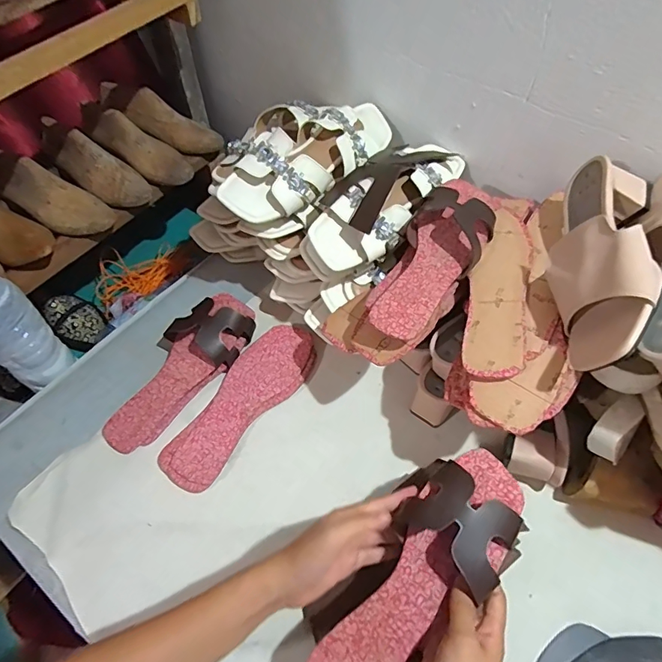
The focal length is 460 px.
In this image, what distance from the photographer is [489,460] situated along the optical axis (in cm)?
42.4

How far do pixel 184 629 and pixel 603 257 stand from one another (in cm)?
44.9

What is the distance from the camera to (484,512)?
0.389 metres

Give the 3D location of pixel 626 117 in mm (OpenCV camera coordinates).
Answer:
(310, -224, 477)

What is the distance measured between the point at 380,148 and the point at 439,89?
103mm

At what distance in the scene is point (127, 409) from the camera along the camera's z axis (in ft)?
1.933

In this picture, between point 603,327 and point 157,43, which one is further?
point 157,43

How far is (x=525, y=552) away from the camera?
50.8cm

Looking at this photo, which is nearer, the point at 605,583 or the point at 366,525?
the point at 366,525

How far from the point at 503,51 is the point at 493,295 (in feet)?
0.914

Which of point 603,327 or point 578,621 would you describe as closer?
point 603,327

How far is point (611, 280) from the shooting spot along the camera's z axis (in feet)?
1.254

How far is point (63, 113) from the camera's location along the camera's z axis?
0.832 metres

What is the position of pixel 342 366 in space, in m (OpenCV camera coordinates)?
(0.016, 0.050, 0.640)

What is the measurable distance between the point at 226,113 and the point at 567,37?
609 millimetres

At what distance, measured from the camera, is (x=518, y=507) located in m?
0.405

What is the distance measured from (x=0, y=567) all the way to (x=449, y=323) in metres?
1.125

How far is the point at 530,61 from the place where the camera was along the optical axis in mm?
497

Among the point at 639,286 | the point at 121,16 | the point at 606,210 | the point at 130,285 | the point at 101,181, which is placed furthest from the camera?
the point at 130,285

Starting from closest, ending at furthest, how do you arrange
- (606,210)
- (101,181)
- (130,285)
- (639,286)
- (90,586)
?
(639,286)
(606,210)
(90,586)
(101,181)
(130,285)

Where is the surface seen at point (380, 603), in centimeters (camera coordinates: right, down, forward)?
(4.2, 23.2, 39.2)

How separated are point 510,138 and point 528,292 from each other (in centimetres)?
22.3

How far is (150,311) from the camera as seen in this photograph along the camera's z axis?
695 mm
